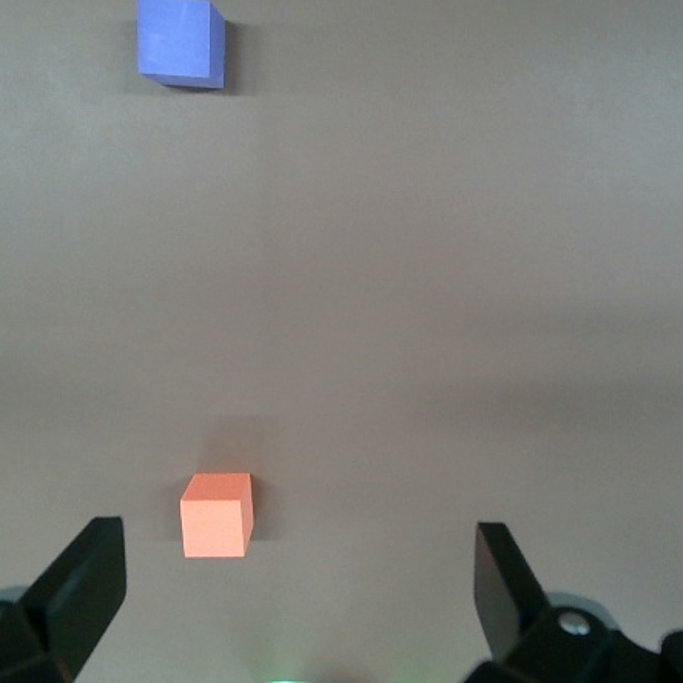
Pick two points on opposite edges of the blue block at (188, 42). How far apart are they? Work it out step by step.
Physical span ≈ 7.2 cm
Opposite edges: (137, 42), (224, 42)
Span in pixels = 224 - 137 = 87 px
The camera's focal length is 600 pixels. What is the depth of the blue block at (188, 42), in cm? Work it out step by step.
Distance = focal length × physical span / span in pixels = 600 × 7.2 / 87 = 49.7 cm
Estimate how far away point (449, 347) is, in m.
0.607
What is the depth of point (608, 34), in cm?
54.1
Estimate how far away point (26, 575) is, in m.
0.667
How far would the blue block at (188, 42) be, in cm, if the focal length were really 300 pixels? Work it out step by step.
Distance = focal length × physical span / span in pixels = 300 × 7.2 / 87 = 24.8 cm
